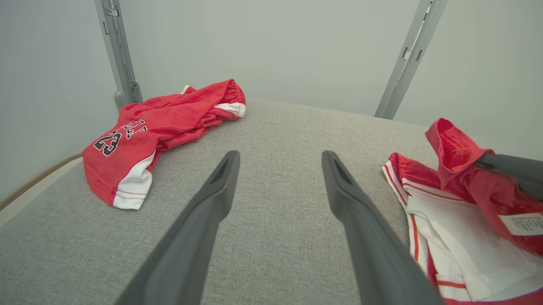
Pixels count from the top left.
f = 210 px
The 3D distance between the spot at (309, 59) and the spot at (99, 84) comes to 68.2 centimeters.
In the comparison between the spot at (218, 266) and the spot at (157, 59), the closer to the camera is the spot at (218, 266).
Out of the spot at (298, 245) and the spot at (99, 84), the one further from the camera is the spot at (99, 84).
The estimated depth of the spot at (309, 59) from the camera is 70.7 centimeters.
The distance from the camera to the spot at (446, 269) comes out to 18.0 centimeters.
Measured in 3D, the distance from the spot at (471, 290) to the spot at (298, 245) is 15.7 centimeters.
